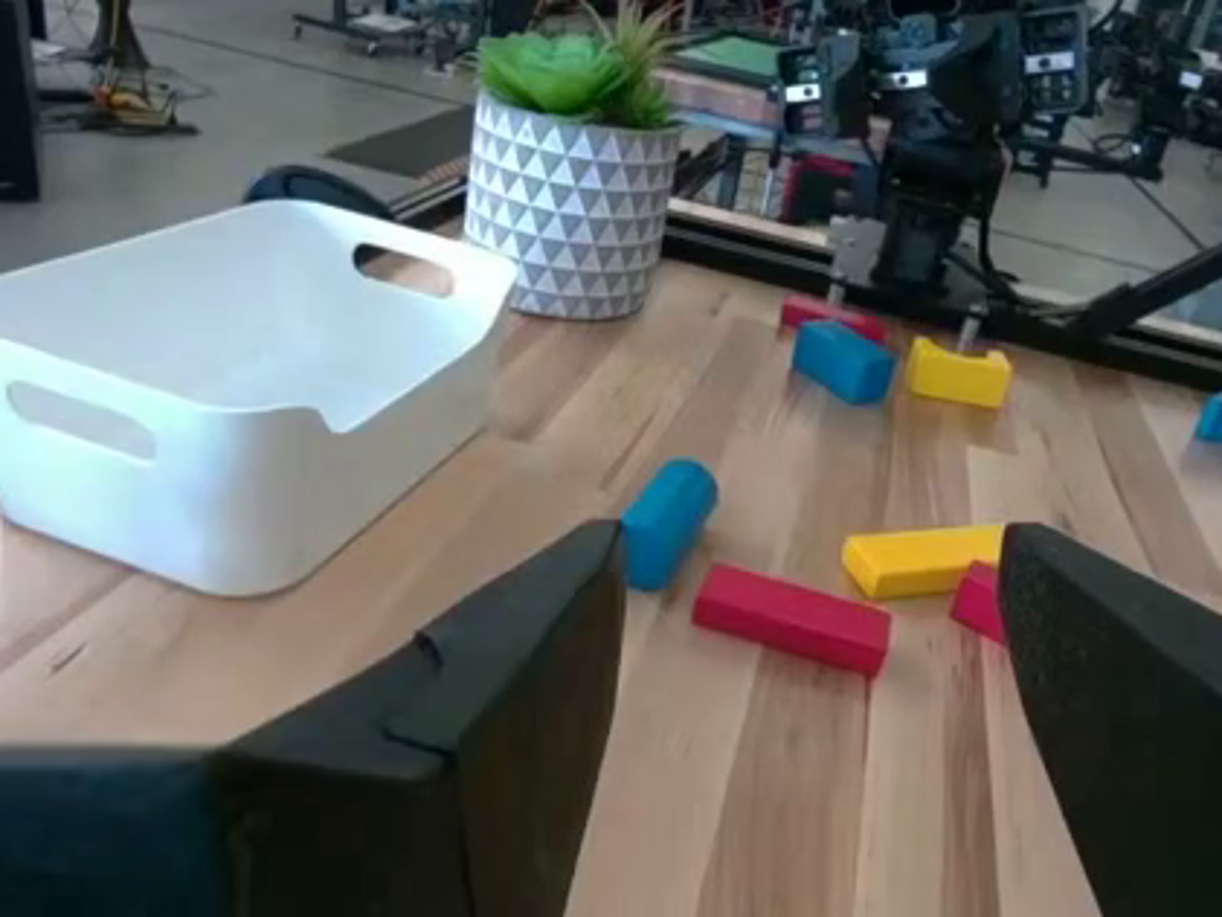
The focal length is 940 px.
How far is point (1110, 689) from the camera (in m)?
0.083
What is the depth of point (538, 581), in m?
0.086
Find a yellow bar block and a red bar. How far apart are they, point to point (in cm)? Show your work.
Yellow bar block: at (953, 378), depth ≈ 61.1 cm
Red bar: at (753, 605), depth ≈ 36.7 cm
Difference across the image ≈ 16.3 cm
Depth difference = 61.1 - 36.7 = 24.4 cm
Total distance = √(difference across the image² + depth difference²) = √(16.3² + 24.4²) = 29.3 cm
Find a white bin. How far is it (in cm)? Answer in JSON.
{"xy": [210, 416], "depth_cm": 29.2}
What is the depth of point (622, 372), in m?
0.560
